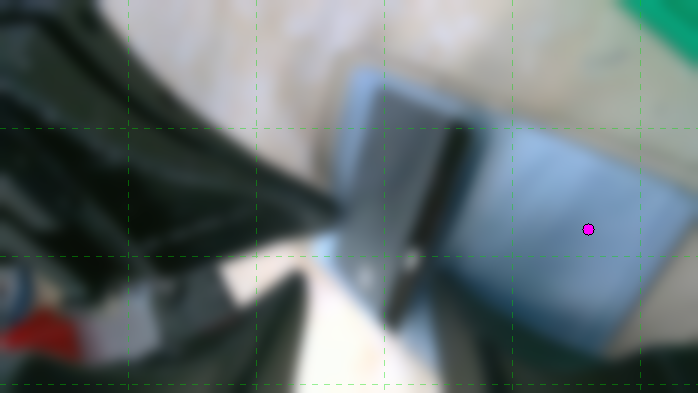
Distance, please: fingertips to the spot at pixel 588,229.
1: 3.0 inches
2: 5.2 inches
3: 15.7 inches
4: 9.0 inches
1: 3.0 inches
